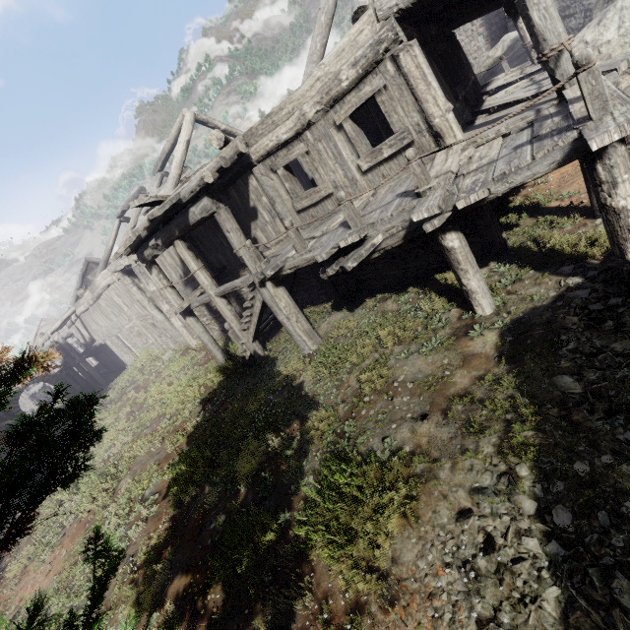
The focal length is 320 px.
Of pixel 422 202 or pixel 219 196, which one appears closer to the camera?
pixel 422 202

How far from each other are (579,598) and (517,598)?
1.67 ft

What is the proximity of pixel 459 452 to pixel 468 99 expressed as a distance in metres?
10.5

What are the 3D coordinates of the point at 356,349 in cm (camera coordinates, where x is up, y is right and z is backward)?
(-87, 104, -781)

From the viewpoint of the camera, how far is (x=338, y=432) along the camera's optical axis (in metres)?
6.17

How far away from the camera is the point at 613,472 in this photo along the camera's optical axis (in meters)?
3.31

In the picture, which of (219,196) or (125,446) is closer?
(219,196)

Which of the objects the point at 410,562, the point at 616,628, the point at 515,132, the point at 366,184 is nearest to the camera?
the point at 616,628

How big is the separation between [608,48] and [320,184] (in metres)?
10.6

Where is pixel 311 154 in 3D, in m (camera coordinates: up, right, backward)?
(4.24, -0.09, -8.30)

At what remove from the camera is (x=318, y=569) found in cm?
436

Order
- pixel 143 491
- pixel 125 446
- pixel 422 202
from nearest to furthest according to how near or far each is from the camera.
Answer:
pixel 422 202
pixel 143 491
pixel 125 446

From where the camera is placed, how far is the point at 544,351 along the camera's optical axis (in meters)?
4.67

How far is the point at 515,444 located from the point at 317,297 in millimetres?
7752

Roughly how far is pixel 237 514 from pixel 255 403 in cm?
304

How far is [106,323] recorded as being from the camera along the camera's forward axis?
72.5 feet

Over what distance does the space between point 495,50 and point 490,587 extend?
26.2 m

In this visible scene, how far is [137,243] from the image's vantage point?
393 inches

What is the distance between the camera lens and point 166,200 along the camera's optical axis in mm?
7895

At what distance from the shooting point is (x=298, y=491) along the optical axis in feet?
18.5

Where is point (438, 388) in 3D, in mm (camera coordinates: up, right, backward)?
(-1285, 2165, -5520)

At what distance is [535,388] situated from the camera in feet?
14.4

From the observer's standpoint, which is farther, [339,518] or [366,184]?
[366,184]
